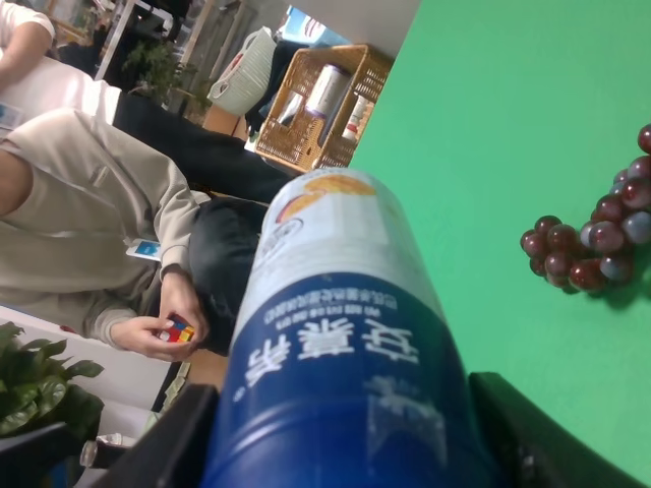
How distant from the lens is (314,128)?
3.810 feet

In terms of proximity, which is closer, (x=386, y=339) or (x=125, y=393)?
(x=386, y=339)

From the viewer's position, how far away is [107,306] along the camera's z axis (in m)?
1.07

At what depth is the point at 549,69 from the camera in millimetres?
468

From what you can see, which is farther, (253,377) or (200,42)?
(200,42)

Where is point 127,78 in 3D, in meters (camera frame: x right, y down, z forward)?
(-0.944, -0.824, 3.007)

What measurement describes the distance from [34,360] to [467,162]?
191.5cm

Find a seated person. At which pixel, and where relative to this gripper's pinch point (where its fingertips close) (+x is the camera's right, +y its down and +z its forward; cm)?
[93,233], offset (-37.9, -5.5, 89.2)

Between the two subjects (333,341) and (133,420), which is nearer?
(333,341)

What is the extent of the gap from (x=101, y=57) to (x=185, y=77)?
0.40 metres

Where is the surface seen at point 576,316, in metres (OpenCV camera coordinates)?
(0.149, 0.040, 0.361)

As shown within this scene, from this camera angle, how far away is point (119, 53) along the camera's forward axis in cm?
298.5

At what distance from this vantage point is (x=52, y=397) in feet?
6.76

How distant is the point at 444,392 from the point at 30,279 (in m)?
0.99

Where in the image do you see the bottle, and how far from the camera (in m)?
(340,346), 0.093 m

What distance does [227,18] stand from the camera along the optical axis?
3.10 m

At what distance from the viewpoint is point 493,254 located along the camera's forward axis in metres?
0.44

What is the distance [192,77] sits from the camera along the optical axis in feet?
10.29

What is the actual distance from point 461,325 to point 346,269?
34.8cm
